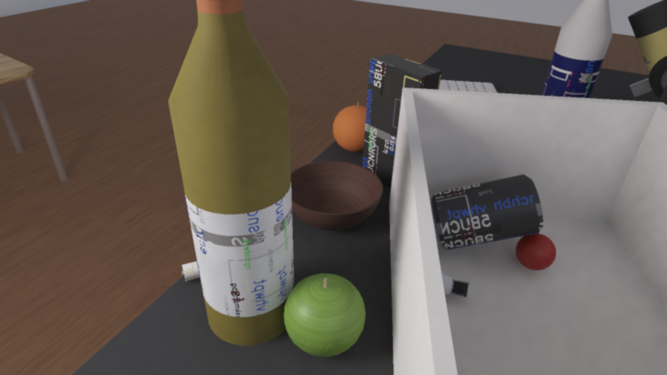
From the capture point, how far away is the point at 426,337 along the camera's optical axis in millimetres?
248

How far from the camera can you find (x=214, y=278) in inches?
15.35

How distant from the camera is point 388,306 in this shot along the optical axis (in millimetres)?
477

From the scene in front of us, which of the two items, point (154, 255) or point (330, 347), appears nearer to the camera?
point (330, 347)

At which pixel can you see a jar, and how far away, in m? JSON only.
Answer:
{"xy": [486, 212], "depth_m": 0.493}

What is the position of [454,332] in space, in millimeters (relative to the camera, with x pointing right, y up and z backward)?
(119, -143, -446)

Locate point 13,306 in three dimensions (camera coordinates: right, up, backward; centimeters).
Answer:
(-90.8, -33.7, -128.5)

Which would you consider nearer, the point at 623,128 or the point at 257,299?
the point at 257,299

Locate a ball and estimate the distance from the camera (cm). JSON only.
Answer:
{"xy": [535, 251], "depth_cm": 50.0}

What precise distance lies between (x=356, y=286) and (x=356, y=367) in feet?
0.338

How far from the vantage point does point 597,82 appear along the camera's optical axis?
3.542 ft

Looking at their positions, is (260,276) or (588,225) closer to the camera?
(260,276)

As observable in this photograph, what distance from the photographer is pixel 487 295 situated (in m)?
0.490

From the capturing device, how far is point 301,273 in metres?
0.514

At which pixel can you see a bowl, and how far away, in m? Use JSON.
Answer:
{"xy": [334, 194], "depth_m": 0.634}

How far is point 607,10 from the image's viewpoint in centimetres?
69.8

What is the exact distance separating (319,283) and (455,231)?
18.1 cm

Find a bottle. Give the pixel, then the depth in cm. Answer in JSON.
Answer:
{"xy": [236, 175], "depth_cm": 32.8}

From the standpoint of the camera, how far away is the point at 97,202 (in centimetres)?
171.9

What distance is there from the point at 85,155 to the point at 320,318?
6.467 ft

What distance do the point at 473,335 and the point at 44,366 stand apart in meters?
1.137
